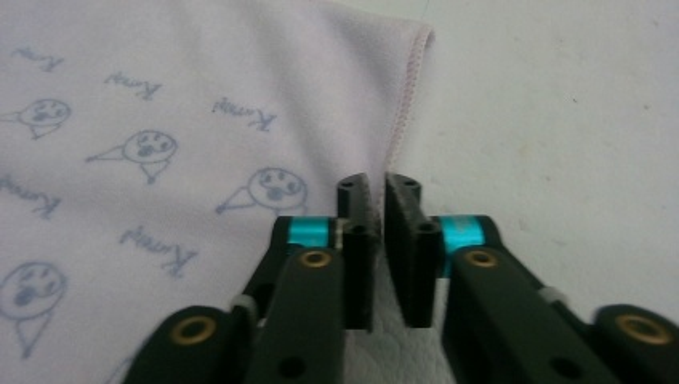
Operator: Estimate how far from the lens the spot at (636, 82) is.
Robot: I'd say 14.0 cm.
Operator: Is the gap between the camera and the towel at (159, 96) smaller than 10 cm?
Robot: No
